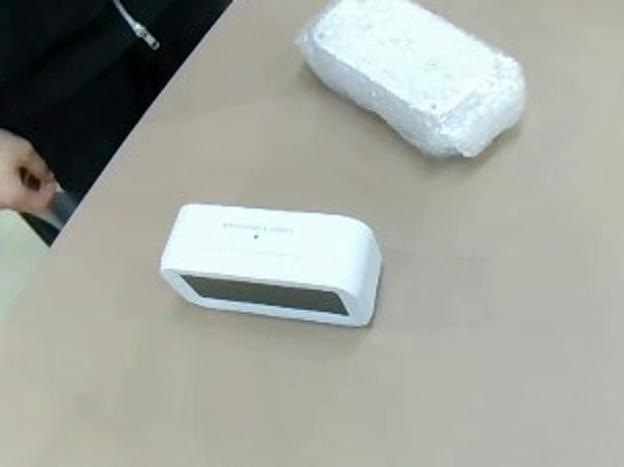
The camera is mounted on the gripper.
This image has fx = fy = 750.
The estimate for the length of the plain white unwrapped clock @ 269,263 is 13.9 cm.
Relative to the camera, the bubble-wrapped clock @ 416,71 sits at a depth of 50.6 cm.
